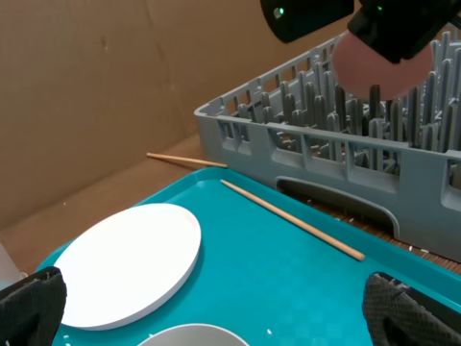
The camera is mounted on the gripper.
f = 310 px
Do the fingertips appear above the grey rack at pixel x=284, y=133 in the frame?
No.
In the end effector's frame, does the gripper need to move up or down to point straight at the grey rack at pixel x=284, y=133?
Down.
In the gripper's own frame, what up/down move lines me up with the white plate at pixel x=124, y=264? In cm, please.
Down: 18.5 cm.
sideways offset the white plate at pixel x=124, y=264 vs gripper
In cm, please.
Left: 10.8 cm.
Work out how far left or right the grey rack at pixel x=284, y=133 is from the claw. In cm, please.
Right: 8.6 cm.
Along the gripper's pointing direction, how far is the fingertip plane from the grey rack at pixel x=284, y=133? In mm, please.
About 304 mm.
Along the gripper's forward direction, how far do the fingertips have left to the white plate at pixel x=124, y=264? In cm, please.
About 21.2 cm.
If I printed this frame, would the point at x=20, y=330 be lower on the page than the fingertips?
Yes.
